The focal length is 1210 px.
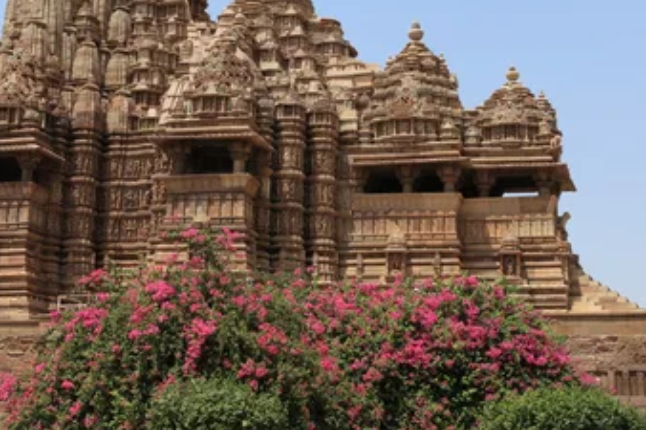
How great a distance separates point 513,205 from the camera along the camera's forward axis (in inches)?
1345

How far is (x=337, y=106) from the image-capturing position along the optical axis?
3762cm

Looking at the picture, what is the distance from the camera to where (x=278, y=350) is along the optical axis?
19059mm

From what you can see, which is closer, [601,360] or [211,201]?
[601,360]

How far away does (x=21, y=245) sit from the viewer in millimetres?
35270

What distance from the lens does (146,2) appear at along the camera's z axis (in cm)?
4132

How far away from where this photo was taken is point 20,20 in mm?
41437

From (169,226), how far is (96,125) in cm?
576

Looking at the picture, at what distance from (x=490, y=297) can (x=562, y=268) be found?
38.5ft

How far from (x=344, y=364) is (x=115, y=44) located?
23.0 meters

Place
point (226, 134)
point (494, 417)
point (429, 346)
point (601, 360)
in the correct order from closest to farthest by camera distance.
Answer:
1. point (494, 417)
2. point (429, 346)
3. point (601, 360)
4. point (226, 134)

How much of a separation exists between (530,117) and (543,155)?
1.45m

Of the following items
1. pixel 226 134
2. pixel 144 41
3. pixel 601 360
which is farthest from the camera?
pixel 144 41

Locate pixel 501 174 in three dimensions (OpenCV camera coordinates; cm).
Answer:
(519, -117, 3521)

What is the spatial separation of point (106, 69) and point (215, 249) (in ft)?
71.4

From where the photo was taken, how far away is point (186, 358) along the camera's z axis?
1869cm

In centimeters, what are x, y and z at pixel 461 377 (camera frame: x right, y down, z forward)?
(237, 277, 2087)

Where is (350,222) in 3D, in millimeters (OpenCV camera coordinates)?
(810, 220, 35500)

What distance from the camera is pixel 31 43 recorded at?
3900 cm

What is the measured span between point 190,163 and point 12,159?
576cm

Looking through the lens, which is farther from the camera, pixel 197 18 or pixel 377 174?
pixel 197 18

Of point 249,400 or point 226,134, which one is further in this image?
point 226,134

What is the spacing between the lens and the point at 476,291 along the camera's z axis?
21.9 metres
